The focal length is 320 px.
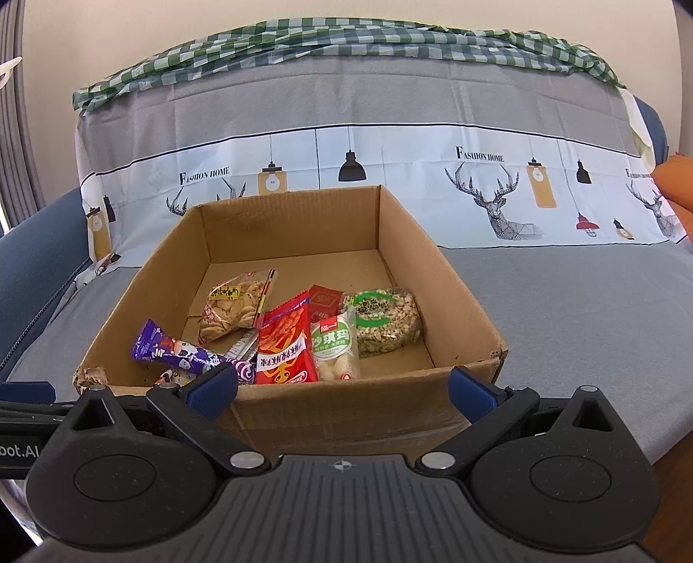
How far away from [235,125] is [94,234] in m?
0.39

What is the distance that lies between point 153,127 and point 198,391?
739mm

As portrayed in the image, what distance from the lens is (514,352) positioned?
0.33 m

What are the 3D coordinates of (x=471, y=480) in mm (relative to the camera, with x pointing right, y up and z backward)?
(24, -36, -50)

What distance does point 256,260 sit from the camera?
1.616 ft

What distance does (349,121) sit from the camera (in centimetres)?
62.2

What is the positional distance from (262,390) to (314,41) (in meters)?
0.71

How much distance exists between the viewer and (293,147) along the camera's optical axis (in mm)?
632

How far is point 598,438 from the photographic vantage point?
0.170 feet

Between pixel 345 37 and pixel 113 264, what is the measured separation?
28.24 inches

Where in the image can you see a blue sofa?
[39, 242]

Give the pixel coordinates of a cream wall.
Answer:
(129, 26)

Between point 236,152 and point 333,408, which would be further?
point 236,152

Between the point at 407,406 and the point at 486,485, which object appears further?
the point at 407,406

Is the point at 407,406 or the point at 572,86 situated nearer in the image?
the point at 407,406

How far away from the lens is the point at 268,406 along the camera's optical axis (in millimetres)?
163

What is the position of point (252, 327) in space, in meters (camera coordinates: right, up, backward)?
(-0.098, -0.039, -0.336)

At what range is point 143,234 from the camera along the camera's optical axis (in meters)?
0.62

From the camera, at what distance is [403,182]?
64.5 centimetres
